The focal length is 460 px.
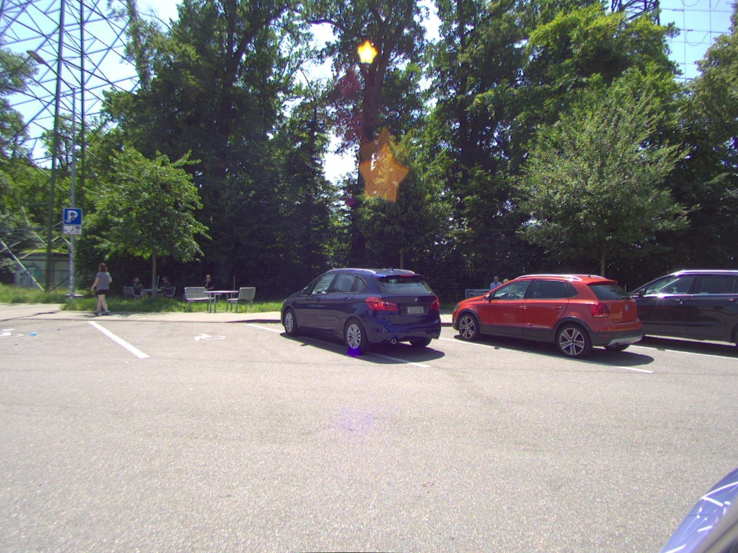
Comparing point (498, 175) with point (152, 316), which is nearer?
point (152, 316)

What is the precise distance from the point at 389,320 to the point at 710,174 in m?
21.1

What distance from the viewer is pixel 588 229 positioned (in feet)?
61.0

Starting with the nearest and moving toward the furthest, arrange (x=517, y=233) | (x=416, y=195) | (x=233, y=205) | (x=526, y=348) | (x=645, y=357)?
(x=645, y=357) < (x=526, y=348) < (x=416, y=195) < (x=517, y=233) < (x=233, y=205)

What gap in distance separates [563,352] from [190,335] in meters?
7.90

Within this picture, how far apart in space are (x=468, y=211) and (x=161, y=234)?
1577cm

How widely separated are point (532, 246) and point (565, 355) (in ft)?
55.8

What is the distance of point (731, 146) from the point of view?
819 inches

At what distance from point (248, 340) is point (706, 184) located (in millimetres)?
20647

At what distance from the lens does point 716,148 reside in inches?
861

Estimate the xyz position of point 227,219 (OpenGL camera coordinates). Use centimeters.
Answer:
(-794, 307, -2529)

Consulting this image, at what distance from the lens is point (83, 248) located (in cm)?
2932

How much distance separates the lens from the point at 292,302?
10.5 meters

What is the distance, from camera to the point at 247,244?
25812 millimetres

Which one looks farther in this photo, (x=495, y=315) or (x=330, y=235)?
(x=330, y=235)

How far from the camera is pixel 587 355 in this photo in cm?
848

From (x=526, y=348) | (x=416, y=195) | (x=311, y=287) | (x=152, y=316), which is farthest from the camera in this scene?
(x=416, y=195)

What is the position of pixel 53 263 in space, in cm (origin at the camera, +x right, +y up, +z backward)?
(-2572, 101, -3619)

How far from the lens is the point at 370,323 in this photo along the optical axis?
8.20 meters

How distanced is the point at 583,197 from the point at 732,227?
902 centimetres

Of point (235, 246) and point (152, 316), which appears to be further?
point (235, 246)

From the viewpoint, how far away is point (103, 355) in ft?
25.4

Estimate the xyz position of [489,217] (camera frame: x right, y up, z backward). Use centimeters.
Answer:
(657, 313, -2541)
